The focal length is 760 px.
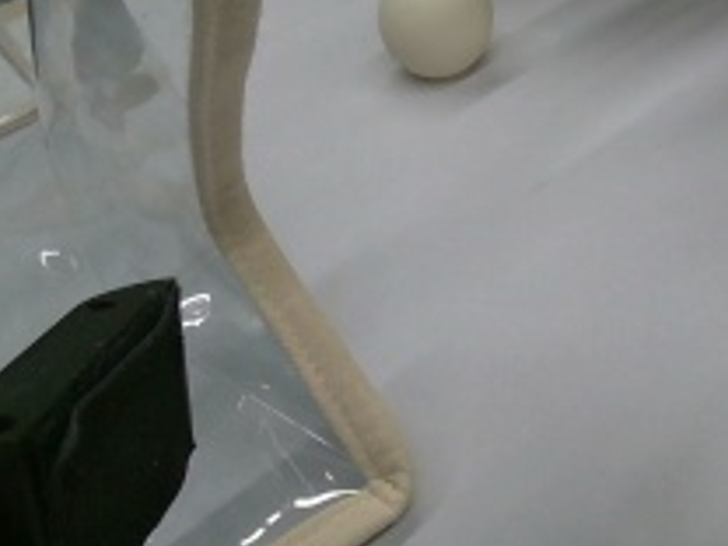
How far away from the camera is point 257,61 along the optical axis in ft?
1.015

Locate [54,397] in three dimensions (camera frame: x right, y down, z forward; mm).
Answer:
(-29, 12, 73)

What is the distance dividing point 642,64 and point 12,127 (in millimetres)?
235

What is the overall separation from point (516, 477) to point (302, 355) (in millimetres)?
50

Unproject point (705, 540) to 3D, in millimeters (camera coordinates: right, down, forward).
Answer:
(63, 49, 132)

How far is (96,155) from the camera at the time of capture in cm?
27.4

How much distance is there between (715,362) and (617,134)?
9.3 centimetres

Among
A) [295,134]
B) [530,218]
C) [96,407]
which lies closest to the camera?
[96,407]

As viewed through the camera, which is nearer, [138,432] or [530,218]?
[138,432]

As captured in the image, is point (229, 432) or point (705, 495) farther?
point (229, 432)

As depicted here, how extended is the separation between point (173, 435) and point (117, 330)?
0.016 m

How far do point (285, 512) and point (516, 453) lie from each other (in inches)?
1.93

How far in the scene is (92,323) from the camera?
0.088 m

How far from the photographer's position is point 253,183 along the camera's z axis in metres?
0.246

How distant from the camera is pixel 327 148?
0.253m

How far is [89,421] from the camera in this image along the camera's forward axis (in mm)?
75

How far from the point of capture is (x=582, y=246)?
0.196 metres

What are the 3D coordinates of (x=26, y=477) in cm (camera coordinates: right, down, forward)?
(-2.9, 1.8, 6.7)

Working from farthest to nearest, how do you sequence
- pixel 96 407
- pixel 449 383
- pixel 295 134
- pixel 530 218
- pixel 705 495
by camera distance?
1. pixel 295 134
2. pixel 530 218
3. pixel 449 383
4. pixel 705 495
5. pixel 96 407

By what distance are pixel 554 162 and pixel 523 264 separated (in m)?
0.045

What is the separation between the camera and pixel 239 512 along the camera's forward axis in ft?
0.511

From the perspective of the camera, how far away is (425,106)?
0.261 m

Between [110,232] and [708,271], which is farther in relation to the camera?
[110,232]
